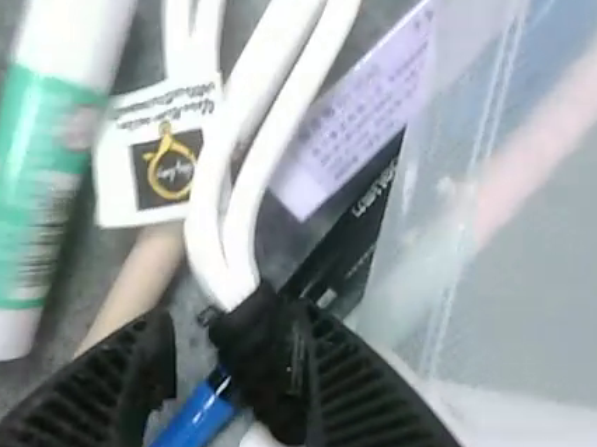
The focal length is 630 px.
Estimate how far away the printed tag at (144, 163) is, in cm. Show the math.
Physical size ~ 3.0 cm
Opposite edges: (126, 226), (170, 80)
Size in pixels = sqrt((170 - 126)**2 + (226 - 80)**2) = 152 px
Distance = focal length * physical size / size in pixels = 630 * 3.0 / 152 = 12.4 cm
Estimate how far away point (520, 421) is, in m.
0.143
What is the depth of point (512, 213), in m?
0.137
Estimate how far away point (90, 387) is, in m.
0.105
